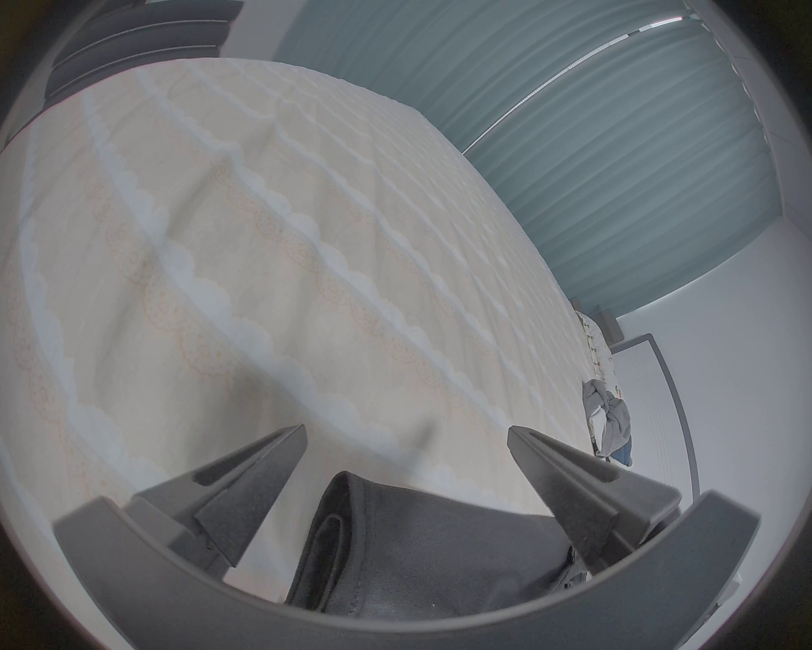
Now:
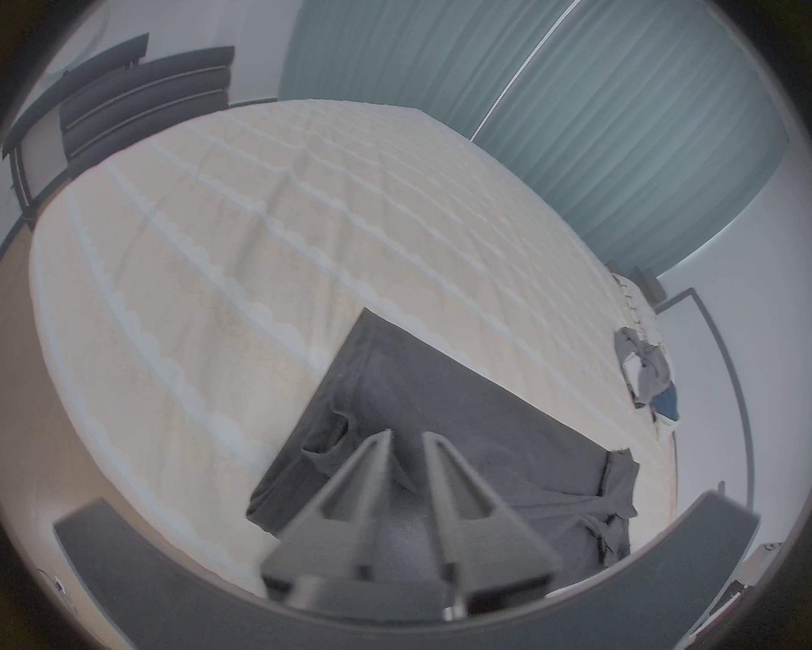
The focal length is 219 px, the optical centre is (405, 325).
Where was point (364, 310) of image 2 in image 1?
[343, 466]
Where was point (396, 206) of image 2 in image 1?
[393, 236]
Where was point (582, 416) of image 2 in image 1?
hidden
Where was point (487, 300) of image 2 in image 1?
[493, 387]
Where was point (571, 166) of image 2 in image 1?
[556, 202]
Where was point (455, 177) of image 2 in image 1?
[456, 197]
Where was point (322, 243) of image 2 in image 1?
[265, 311]
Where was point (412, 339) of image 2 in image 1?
[416, 496]
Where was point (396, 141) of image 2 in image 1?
[395, 139]
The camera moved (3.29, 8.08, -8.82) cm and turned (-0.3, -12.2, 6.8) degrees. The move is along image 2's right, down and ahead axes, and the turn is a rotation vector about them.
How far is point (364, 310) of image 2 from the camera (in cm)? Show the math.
Same point in image 1: (343, 466)
Lens distortion: too large to triangulate
Estimated depth: about 18.3 cm
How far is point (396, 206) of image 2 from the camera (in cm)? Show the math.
Same point in image 1: (393, 236)
Lens distortion: too large to triangulate
Estimated depth: about 28.5 cm
